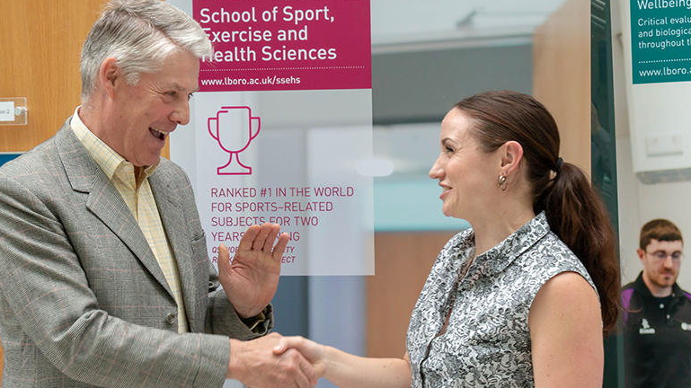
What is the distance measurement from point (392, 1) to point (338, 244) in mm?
964

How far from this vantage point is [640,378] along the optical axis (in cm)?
250

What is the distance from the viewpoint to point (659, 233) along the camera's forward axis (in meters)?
2.49

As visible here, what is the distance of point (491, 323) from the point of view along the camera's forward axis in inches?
58.5

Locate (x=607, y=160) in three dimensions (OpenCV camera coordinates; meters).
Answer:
(0.98, -0.13, 2.52)

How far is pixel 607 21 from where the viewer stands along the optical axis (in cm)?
251

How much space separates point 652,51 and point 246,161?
5.19ft

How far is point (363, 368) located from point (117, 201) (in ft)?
2.69

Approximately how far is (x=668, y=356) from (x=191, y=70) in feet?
6.57

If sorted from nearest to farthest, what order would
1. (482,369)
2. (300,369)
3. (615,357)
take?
(482,369) → (300,369) → (615,357)

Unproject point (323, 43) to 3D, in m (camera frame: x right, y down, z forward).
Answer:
(-0.08, -0.58, 2.57)

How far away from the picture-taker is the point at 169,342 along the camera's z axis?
1.45m

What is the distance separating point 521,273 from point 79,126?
1134 millimetres

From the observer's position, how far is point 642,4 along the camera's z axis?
250cm

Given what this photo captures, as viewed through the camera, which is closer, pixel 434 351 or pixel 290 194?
pixel 434 351

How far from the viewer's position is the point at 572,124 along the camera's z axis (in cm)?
251

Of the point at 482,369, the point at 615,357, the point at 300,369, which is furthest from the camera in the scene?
the point at 615,357

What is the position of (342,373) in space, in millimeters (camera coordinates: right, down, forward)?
(-8, 510, 1873)

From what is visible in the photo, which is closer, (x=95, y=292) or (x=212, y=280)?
(x=95, y=292)

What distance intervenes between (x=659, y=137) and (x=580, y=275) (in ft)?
4.22

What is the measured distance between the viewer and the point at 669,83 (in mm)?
2490

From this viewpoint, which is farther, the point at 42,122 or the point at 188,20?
the point at 42,122

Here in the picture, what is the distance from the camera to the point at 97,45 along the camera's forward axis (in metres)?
1.64
